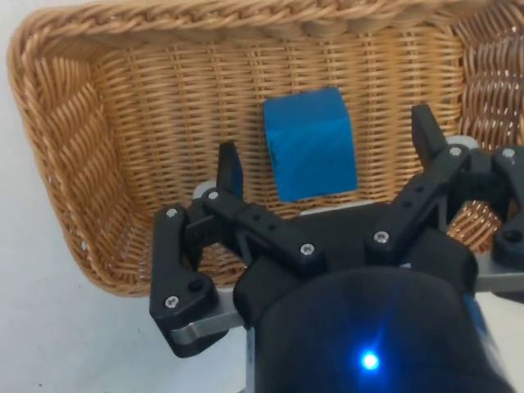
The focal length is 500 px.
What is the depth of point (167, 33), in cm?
27.5
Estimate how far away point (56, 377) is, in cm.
49.6
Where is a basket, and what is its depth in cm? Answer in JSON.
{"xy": [74, 122], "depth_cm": 30.7}
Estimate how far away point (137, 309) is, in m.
0.45
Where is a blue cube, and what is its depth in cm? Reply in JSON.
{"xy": [309, 142], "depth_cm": 28.4}
